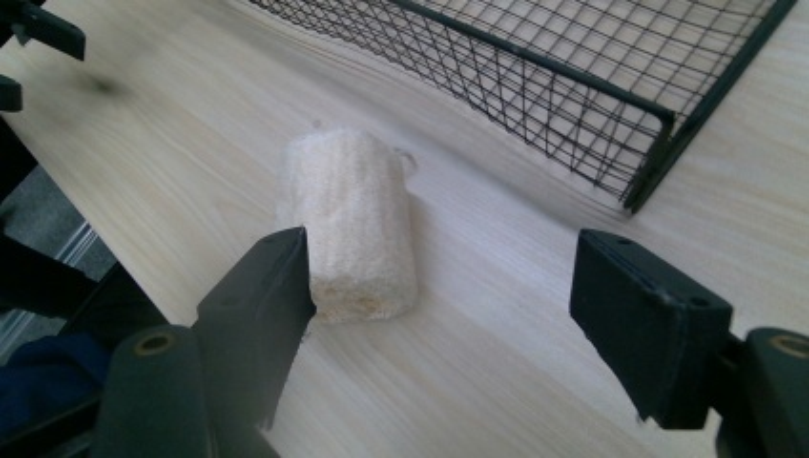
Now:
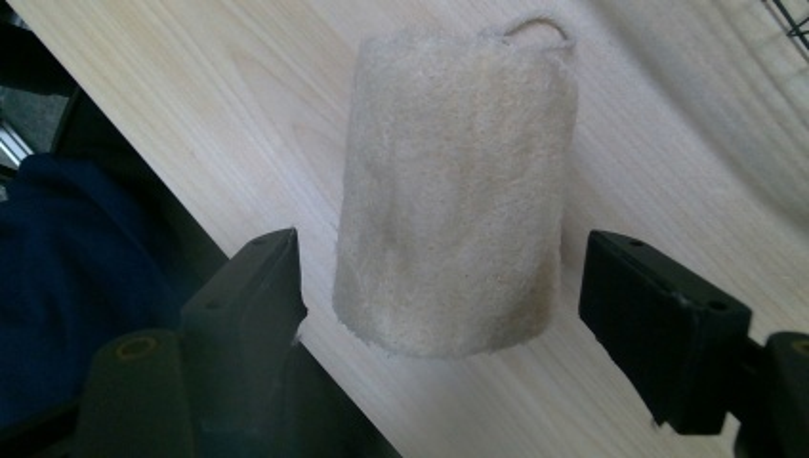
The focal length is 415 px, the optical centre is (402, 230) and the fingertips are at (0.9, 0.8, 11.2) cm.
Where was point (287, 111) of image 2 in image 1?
[248, 229]
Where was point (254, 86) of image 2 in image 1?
[228, 218]
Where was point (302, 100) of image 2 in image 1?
[258, 220]
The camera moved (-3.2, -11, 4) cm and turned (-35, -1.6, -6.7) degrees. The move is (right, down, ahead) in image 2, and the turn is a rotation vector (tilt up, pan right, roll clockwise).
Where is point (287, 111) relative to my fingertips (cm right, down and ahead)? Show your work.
Same point in image 1: (248, 229)
Lens distortion: small
Corrected for the turn = (248, 229) rotated by (35, 1.6, 6.7) degrees = (245, -84)
Shift in y = -84 - 111 = -195 px
Pixels from centre = -84 - 230 = -314 px
Depth = (focal length * move down - pixels from centre * move ahead) / shift = (415 * (-11) - (-314) * 4) / (-195) = (-4565 - (-1256)) / (-195) = -3309 / (-195) = 17.0 cm
Right of the camera = (x - centre x) * depth / focal length = (287 - 402) * 17.0 / 415 = -4.7 cm
Down from the camera = (y - centre y) * depth / focal length = (111 - 230) * 17.0 / 415 = -4.9 cm
From the fingertips = (right, down, depth) - fingertips = (-4.7, -4.9, 17.0) - (0.9, 0.8, 11.2) = (-5.6, -5.7, 5.8) cm
Between the fingers? no
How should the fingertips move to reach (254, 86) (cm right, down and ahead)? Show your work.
Same point in image 1: (228, 218)
Lens distortion: small
Corrected for the turn = (228, 218) rotated by (35, 1.6, 6.7) degrees = (219, -104)
Shift in y = -104 - 86 = -190 px
Pixels from centre = -104 - 230 = -334 px
Depth = (focal length * move down - pixels from centre * move ahead) / shift = (415 * (-11) - (-334) * 4) / (-190) = (-4565 - (-1336)) / (-190) = -3229 / (-190) = 17.0 cm
Right of the camera = (x - centre x) * depth / focal length = (254 - 402) * 17.0 / 415 = -6.1 cm
Down from the camera = (y - centre y) * depth / focal length = (86 - 230) * 17.0 / 415 = -5.9 cm
From the fingertips = (right, down, depth) - fingertips = (-6.1, -5.9, 17.0) - (0.9, 0.8, 11.2) = (-7.0, -6.7, 5.8) cm
Between the fingers? no
